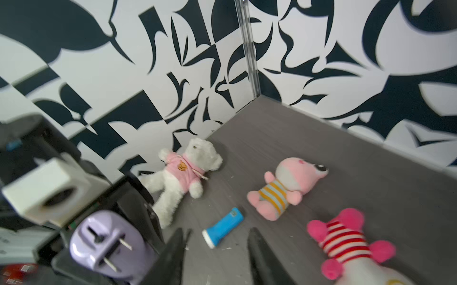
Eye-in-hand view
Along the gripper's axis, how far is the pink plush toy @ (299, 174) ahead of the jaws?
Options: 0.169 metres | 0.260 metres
0.260 metres
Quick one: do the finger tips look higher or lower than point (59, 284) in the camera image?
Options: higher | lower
higher
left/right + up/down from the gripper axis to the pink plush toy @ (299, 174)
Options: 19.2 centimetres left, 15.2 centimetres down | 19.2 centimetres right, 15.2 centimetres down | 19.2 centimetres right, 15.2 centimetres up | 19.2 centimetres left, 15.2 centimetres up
19.2 centimetres right, 15.2 centimetres down
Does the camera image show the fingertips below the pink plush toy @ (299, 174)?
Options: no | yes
yes
